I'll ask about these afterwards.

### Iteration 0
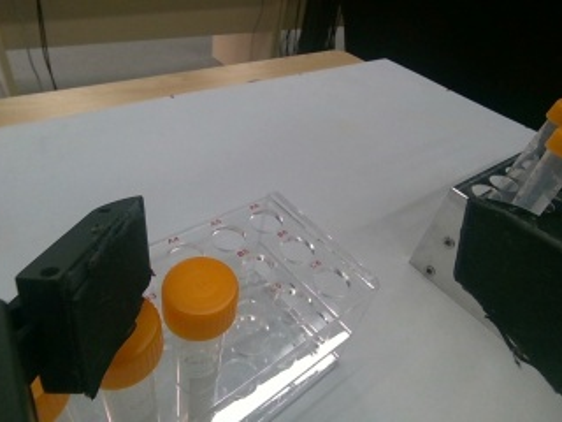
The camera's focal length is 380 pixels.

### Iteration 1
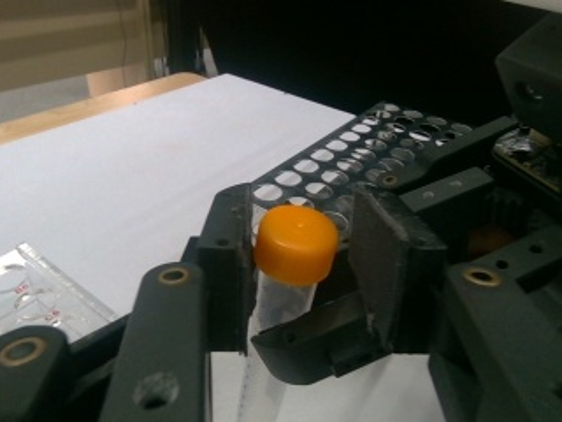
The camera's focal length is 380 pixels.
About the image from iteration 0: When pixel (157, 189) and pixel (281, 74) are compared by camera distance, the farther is pixel (281, 74).
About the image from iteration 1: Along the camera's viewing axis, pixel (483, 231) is 14.9 cm out.
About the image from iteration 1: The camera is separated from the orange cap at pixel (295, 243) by 9.6 cm.
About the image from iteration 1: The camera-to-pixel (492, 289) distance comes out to 6.6 cm.
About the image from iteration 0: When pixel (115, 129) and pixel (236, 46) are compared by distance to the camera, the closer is pixel (115, 129).
